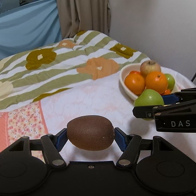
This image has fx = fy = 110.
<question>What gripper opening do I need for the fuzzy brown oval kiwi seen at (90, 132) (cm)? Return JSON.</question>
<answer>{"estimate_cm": 6.1}</answer>
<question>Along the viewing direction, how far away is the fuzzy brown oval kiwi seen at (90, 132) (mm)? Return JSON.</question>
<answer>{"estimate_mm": 126}</answer>
